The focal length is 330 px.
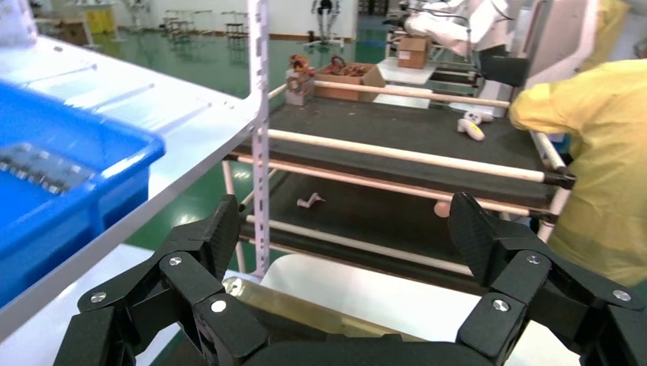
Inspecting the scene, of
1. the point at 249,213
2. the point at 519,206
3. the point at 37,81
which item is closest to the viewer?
the point at 37,81

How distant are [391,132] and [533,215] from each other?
556 millimetres

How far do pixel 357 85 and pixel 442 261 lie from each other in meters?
0.905

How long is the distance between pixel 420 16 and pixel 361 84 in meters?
0.386

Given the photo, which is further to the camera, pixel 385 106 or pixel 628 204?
pixel 385 106

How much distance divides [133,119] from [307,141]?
58.9 centimetres

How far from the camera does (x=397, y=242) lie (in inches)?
49.77

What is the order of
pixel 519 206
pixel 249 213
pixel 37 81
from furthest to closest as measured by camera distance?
pixel 249 213
pixel 519 206
pixel 37 81

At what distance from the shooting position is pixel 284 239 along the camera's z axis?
1.297 meters

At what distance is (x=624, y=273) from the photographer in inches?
43.97

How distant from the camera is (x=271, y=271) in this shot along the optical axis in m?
0.643

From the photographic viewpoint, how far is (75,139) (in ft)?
1.113

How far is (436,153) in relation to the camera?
1125 mm

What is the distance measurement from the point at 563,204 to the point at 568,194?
0.032m

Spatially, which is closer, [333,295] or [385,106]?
[333,295]

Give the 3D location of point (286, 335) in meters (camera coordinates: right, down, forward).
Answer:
(-0.056, 0.221, 0.490)

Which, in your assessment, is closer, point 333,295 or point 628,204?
point 333,295

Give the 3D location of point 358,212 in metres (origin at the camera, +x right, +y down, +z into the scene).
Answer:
(0.145, 0.107, 1.398)

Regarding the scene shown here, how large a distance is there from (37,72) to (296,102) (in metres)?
1.029

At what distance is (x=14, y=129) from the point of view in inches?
13.97

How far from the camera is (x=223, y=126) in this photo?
52.9cm

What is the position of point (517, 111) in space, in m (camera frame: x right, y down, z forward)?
(0.686, -0.267, 1.169)

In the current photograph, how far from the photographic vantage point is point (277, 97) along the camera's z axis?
1.510 m
